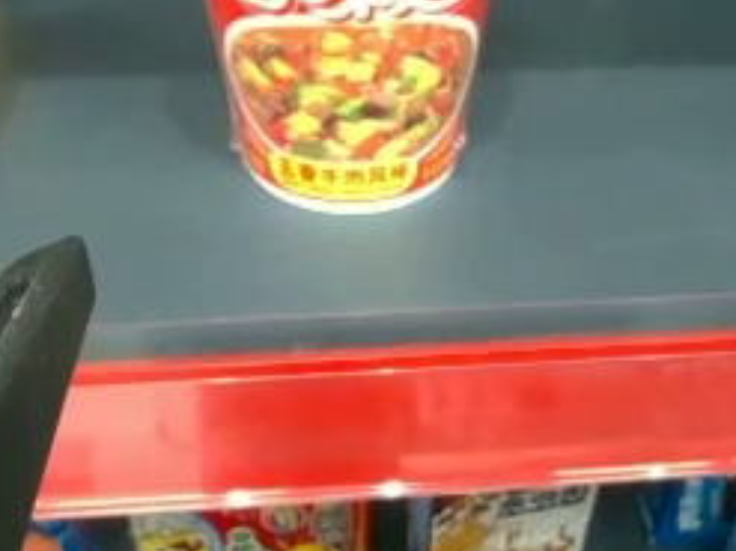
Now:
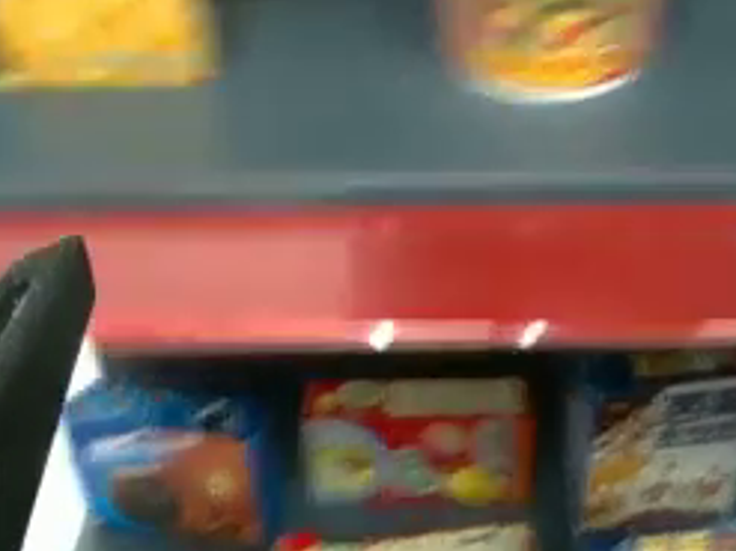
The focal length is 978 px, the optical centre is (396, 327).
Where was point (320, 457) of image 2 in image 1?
[148, 542]
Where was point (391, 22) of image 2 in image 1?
[180, 114]
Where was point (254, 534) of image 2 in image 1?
out of view
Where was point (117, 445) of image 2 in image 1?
out of view
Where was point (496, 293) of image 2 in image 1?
[300, 445]
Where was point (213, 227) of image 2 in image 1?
out of view
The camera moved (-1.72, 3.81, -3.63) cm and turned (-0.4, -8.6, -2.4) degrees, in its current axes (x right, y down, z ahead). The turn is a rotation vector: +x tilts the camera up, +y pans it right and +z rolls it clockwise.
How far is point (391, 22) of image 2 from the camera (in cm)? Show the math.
Match in image 1: (180, 114)
Lens distortion: small
Corrected for the turn = (180, 114) rotated by (0.4, 8.6, 2.4) degrees = (339, 106)
Disparity in y = 106 - 22 = 84 px
Pixels from centre = 106 - 327 = -221 px
Depth = (focal length × move down - pixels from centre × move ahead) / disparity = (978 × 3.81 - (-221) × (-3.63)) / 84 = (3726.18 - 802.23) / 84 = 2923.95 / 84 = 34.8 cm
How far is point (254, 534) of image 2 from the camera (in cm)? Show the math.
Match in image 1: out of view, so can't triangulate
Depth ≈ 65.2 cm
